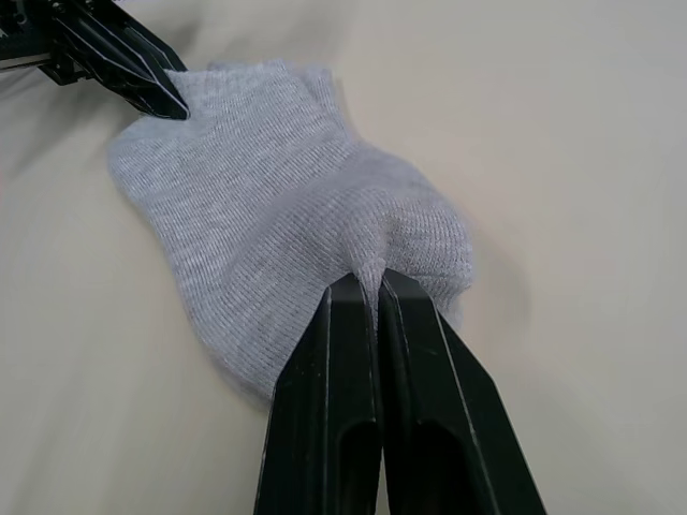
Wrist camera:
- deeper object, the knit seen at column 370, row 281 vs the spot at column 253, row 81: The spot at column 253, row 81.
